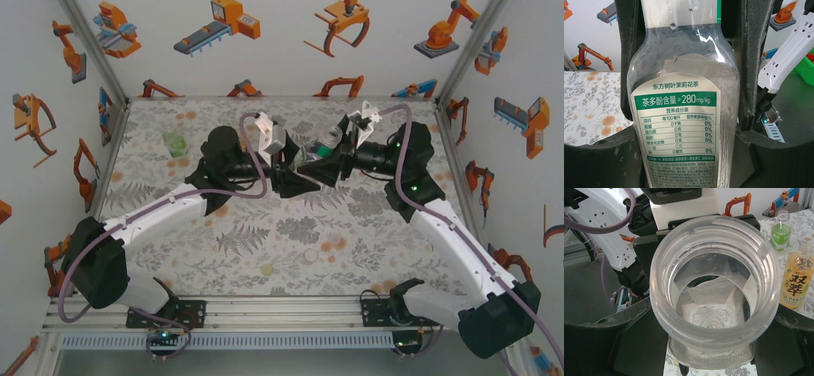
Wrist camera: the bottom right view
- I need the length of the green bottle seen at (780, 234). Give it in metres.
= 0.142
- How wide should I open the fingers to get around the green bottle seen at (780, 234) (metres)?
= 0.066
- Can you measure the amber bottle seen at (798, 276) to the green bottle seen at (780, 234) (metres)?
= 0.230
